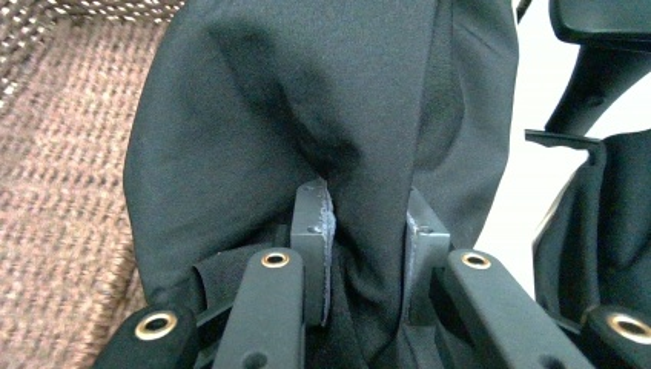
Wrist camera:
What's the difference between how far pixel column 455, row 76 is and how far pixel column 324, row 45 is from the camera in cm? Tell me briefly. Roughly 6.7cm farther from the camera.
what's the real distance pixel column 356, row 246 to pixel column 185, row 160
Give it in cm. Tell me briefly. About 5.0cm, straight-line.
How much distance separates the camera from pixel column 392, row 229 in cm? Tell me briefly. Looks like 7.7cm.
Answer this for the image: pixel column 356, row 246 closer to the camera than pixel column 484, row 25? yes
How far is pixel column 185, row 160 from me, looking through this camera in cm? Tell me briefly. Around 8.8cm.
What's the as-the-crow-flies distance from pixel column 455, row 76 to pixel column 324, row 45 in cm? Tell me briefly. Around 8.9cm.
